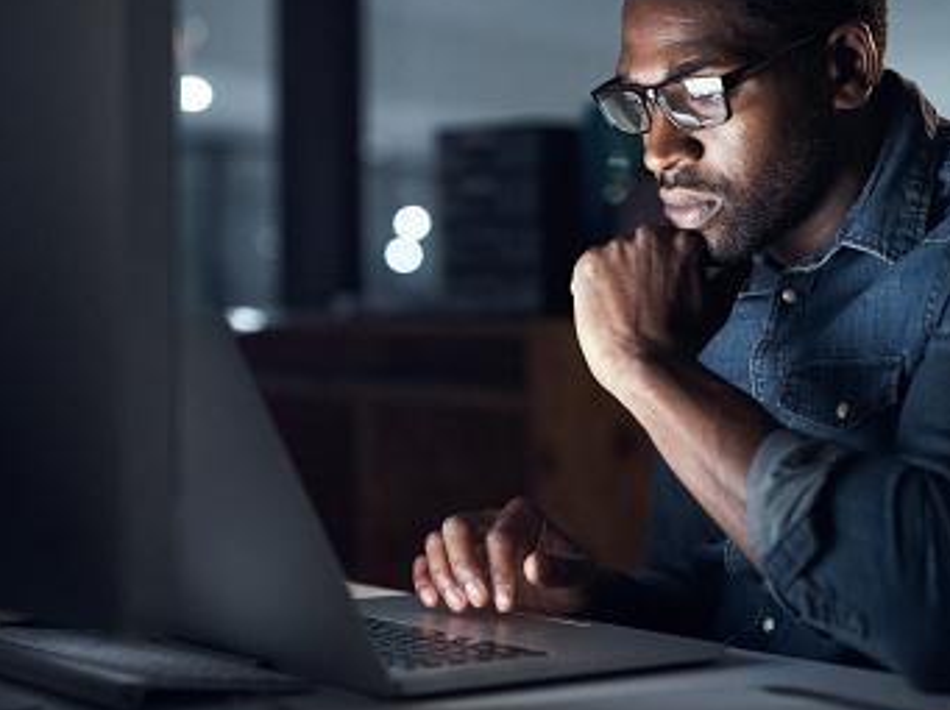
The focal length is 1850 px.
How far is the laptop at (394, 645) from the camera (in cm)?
114.2
